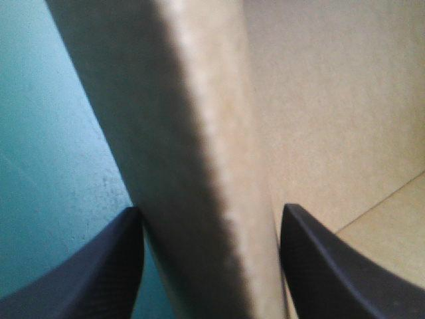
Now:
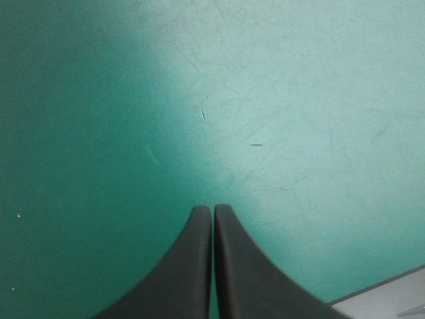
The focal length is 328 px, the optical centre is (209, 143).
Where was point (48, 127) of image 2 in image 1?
out of view
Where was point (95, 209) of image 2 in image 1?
out of view
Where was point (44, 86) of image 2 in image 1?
out of view
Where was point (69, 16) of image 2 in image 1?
out of view
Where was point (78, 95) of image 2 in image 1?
out of view
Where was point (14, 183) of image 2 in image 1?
out of view
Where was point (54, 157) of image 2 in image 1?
out of view
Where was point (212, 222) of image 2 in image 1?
on the gripper
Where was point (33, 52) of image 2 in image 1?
out of view
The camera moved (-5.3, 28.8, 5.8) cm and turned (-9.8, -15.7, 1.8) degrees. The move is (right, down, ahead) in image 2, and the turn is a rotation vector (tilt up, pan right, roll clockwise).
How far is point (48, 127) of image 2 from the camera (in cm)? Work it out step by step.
Match in image 1: out of view, so can't triangulate
Depth by eye ≈ 27.0 cm
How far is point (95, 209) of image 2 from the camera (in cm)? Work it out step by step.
Match in image 1: out of view, so can't triangulate
Depth by eye ≈ 25.6 cm
